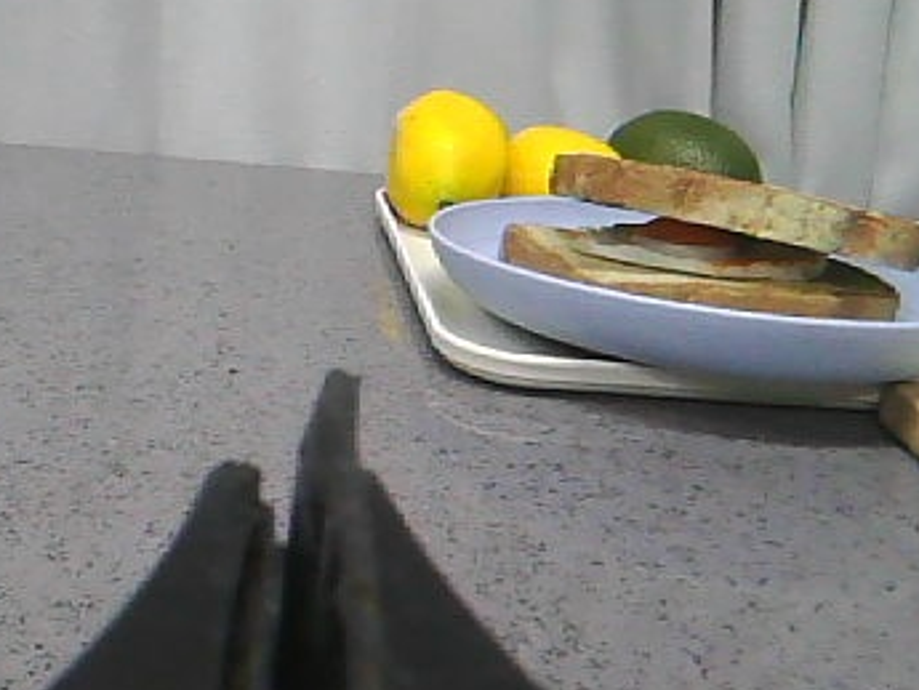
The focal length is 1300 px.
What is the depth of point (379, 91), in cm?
79.5
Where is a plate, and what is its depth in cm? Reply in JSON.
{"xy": [685, 342], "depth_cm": 43.8}
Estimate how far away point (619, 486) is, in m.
0.405
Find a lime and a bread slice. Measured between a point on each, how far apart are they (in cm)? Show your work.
Lime: at (672, 137), depth ≈ 67.0 cm
Bread slice: at (773, 214), depth ≈ 48.8 cm
Difference across the image ≈ 4.8 cm
Depth difference = 67.0 - 48.8 = 18.2 cm
Distance = sqrt(difference across the image^2 + depth difference^2) = sqrt(4.8^2 + 18.2^2) = 18.8 cm
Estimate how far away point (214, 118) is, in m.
0.793
